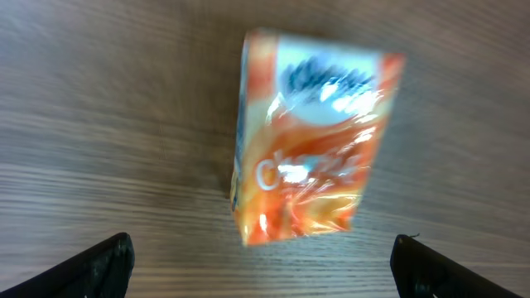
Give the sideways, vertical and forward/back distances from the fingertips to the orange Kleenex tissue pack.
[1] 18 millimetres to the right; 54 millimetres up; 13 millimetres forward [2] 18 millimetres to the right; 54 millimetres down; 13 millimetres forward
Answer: [1] 18 millimetres to the right; 54 millimetres up; 13 millimetres forward
